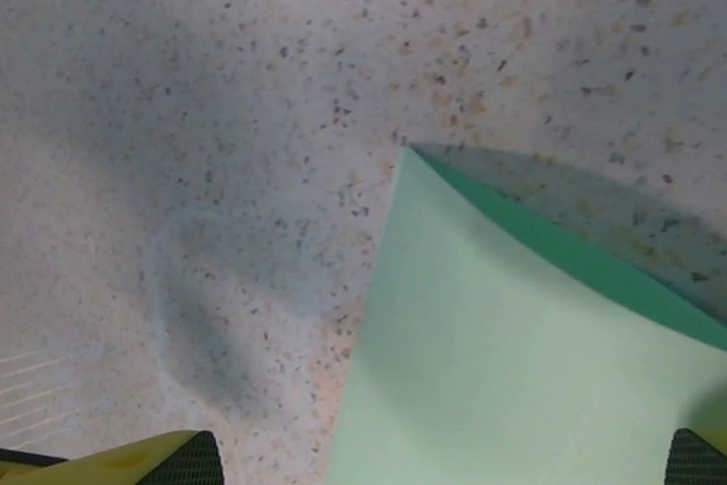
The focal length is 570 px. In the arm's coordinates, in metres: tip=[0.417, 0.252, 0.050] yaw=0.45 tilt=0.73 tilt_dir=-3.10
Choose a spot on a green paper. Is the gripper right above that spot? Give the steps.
Green paper: pixel (526, 379)
Spot straight below the gripper: (542, 392)
Error right in the picture ≈ -0.004 m
Error up in the picture ≈ 0.001 m
Picture right, in the arm's axes = (cos(yaw), sin(yaw)) = (cos(0.45), sin(0.45)) = (0.900, 0.435)
Picture up, in the arm's axes = (-sin(yaw), cos(yaw)) = (-0.435, 0.900)
Move = error right × picture right + error up × picture up = -0.004 × (0.900, 0.435) + 0.001 × (-0.435, 0.900) = (-0.004, -0.001) m
Target = tip + move = (0.417, 0.252) + (-0.004, -0.001) = (0.413, 0.251) m
Distance to move = √((-0.004)² + (-0.001)²) = 0.004 m
Lined up (within 0.02 m)? 0.004 < 0.02, so yes
